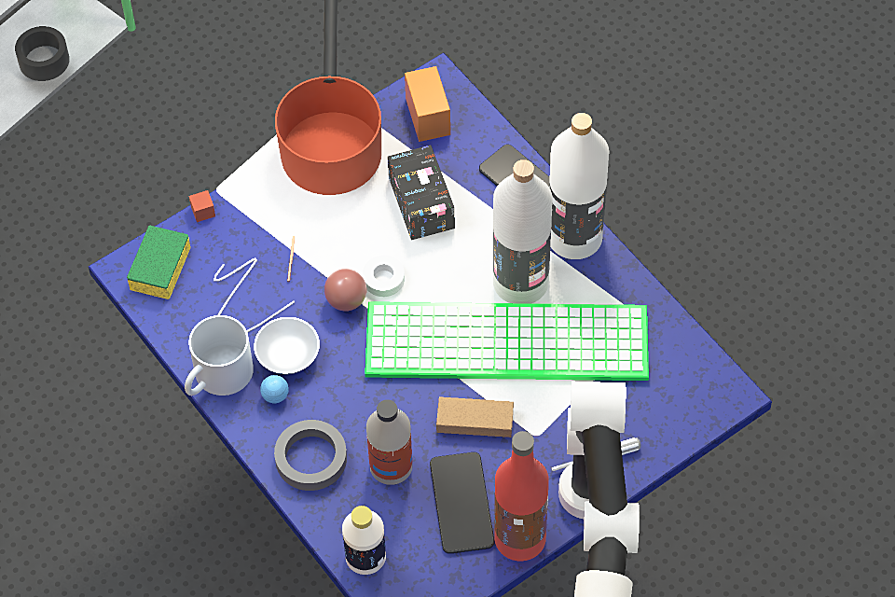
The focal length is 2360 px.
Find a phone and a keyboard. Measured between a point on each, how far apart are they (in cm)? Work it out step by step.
Phone: pixel (461, 503), depth ≈ 350.4 cm
Keyboard: pixel (507, 340), depth ≈ 364.2 cm
Offset in the image plane ≈ 24.9 cm
Depth offset = 364.2 - 350.4 = 13.8 cm
Total distance = sqrt(offset in the image plane^2 + depth offset^2) = sqrt(24.9^2 + 13.8^2) = 28.5 cm
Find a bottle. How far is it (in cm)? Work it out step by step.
Position in the image: (521, 235)
Opposite edges: (493, 231), (550, 231)
Span in pixels = 550 - 493 = 57 px
True span ≈ 8.5 cm
Distance = focal length * true span / span in pixels = 2360 * 8.5 / 57 = 351.9 cm
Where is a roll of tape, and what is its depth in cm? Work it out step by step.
Position in the image: (305, 432)
Opposite edges: (274, 455), (346, 455)
Span in pixels = 346 - 274 = 72 px
True span ≈ 10.7 cm
Distance = focal length * true span / span in pixels = 2360 * 10.7 / 72 = 350.7 cm
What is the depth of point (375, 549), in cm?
339.6
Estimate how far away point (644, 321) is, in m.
3.657
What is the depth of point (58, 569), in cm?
419.6
